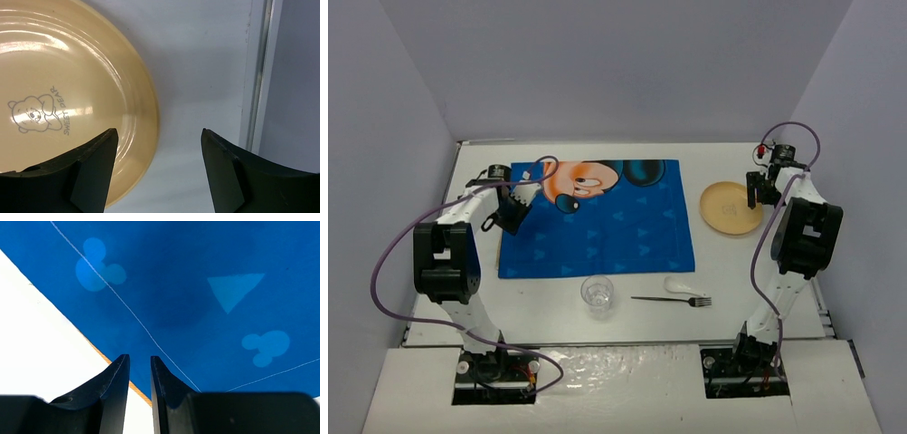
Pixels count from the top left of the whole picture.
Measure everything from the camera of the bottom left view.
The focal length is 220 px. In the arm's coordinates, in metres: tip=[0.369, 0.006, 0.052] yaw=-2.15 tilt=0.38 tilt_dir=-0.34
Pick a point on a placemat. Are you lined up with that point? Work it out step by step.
Placemat: at (194, 255)
Going straight down, the gripper lands at: (144, 337)
Offset right in the image ≈ 0.032 m
Offset up in the image ≈ 0.065 m
Image right, in the arm's axes = (cos(yaw), sin(yaw)) = (cos(-2.15), sin(-2.15)) = (-0.547, -0.837)
Image up, in the arm's axes = (-sin(yaw), cos(yaw)) = (0.837, -0.547)
Move = offset right × image right + offset up × image up = 0.032 × (-0.547, -0.837) + 0.065 × (0.837, -0.547) = (0.037, -0.062) m
New position = tip + move = (0.369, 0.006) + (0.037, -0.062) = (0.406, -0.056) m
Length of the move = √(0.037² + (-0.062)²) = 0.072 m
Lined up (within 0.02 m)? 0.072 ≥ 0.02, so no
